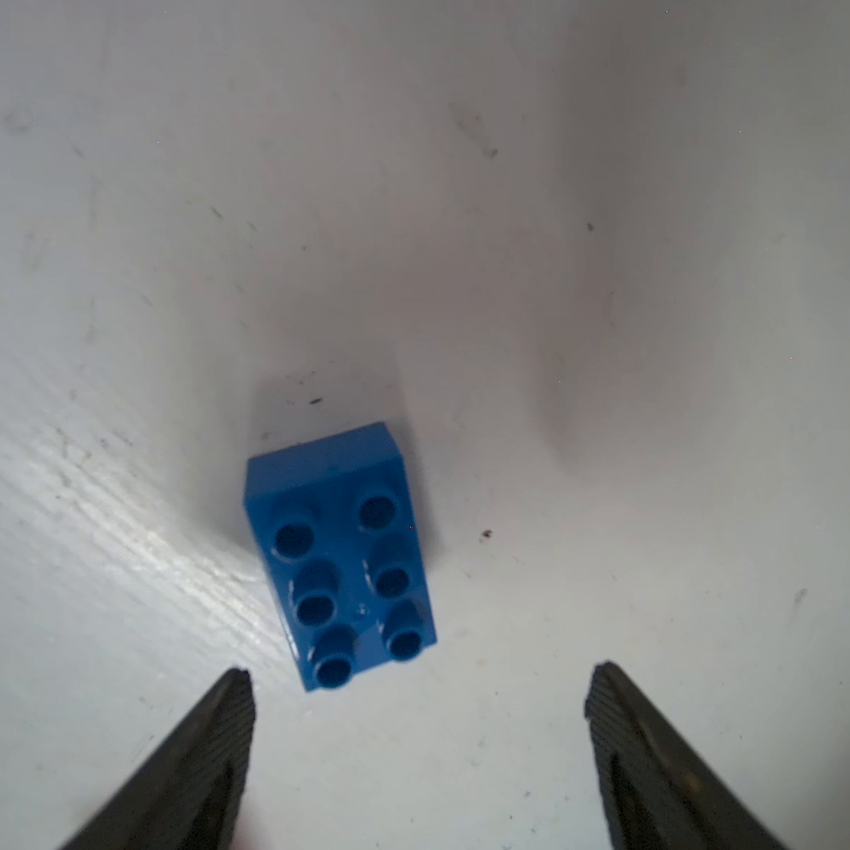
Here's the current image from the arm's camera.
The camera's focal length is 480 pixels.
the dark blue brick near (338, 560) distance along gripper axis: 1.3 centimetres
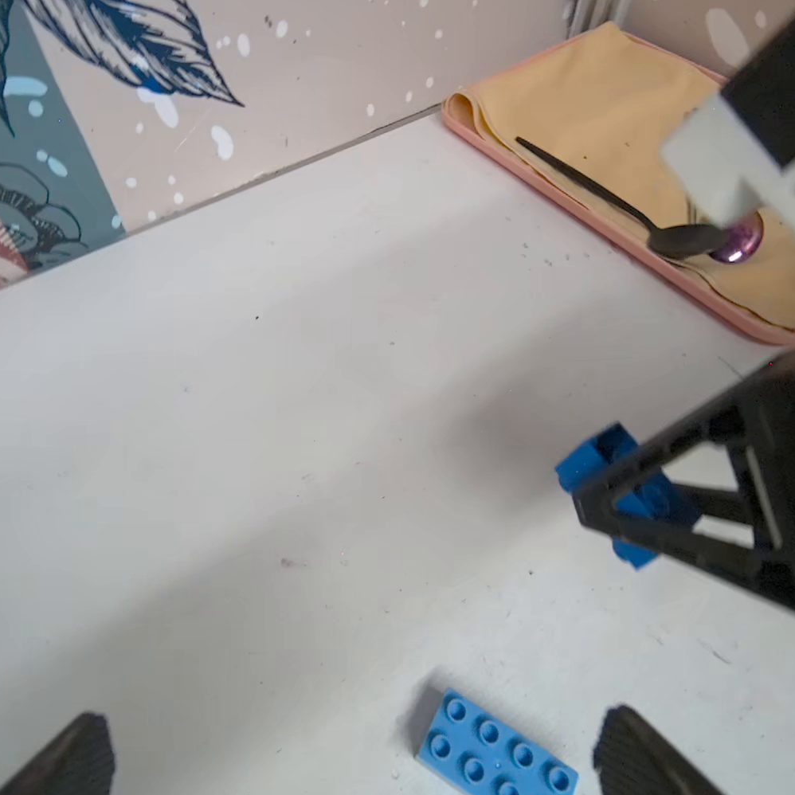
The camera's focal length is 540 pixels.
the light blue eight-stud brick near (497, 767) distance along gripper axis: 8.3 centimetres
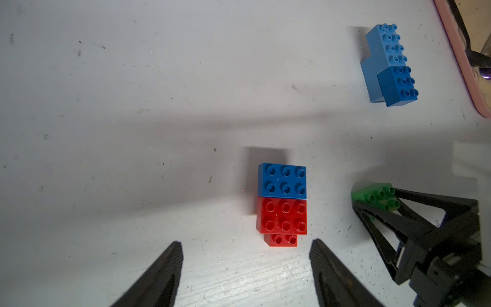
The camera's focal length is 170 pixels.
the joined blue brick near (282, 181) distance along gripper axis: 8.2 centimetres
